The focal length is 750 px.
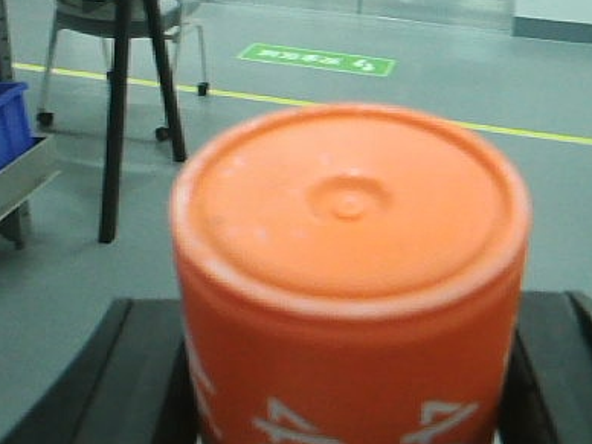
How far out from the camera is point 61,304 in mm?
1911

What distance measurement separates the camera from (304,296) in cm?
7.7

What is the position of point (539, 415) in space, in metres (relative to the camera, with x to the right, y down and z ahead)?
(0.027, 0.021, 0.084)

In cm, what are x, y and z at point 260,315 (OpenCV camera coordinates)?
(-0.4, 0.9, 7.8)

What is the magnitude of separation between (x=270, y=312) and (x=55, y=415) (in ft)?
0.088

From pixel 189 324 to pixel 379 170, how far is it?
1.12 inches

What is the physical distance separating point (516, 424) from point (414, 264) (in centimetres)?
2.6

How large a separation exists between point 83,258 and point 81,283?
11.4 centimetres

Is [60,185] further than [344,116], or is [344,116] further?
[60,185]

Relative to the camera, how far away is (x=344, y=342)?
0.252ft

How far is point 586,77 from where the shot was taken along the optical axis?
3437mm

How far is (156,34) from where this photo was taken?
87.58 inches

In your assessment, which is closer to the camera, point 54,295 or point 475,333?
point 475,333

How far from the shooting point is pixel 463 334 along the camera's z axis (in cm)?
7.9

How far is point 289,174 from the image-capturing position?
0.298ft

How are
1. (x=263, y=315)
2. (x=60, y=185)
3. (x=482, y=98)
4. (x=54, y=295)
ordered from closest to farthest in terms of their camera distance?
(x=263, y=315) < (x=54, y=295) < (x=60, y=185) < (x=482, y=98)

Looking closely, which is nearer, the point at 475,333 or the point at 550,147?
the point at 475,333

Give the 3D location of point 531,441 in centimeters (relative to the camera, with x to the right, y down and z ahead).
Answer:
(2.6, 2.4, 8.5)

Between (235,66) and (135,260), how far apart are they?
162.5cm

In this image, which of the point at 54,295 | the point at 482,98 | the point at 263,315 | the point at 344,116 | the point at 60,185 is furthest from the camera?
the point at 482,98

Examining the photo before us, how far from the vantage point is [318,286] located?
7.8 cm

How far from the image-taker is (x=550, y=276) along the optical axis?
2.021 m

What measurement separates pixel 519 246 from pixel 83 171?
2.541m
